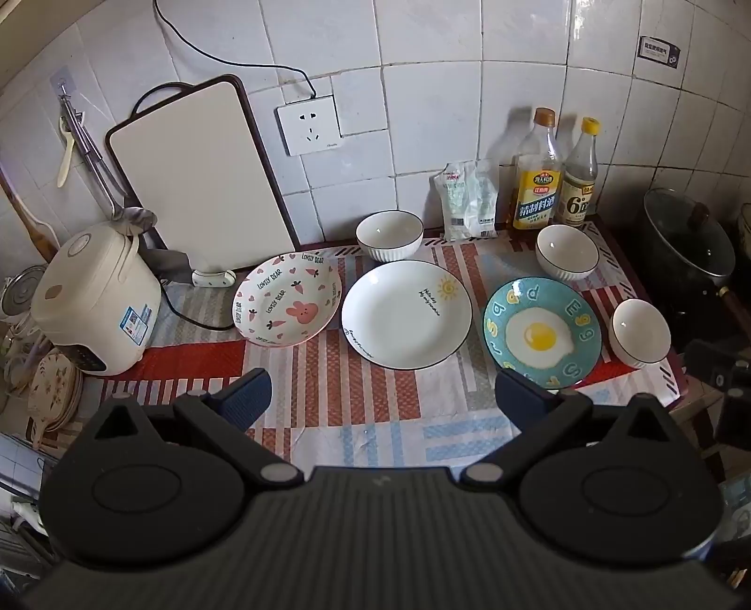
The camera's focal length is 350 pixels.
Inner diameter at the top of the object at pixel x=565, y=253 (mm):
110
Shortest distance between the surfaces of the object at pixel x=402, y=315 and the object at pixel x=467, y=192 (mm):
79
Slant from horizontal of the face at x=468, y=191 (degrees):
57
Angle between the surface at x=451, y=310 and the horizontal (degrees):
25
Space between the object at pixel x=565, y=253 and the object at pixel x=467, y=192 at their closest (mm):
82
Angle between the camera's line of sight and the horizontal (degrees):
54
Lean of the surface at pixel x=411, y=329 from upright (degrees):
87
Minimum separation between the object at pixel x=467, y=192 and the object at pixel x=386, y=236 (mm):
40
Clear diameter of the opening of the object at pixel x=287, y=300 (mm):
183
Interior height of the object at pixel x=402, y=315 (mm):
26
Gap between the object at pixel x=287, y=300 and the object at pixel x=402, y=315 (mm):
18
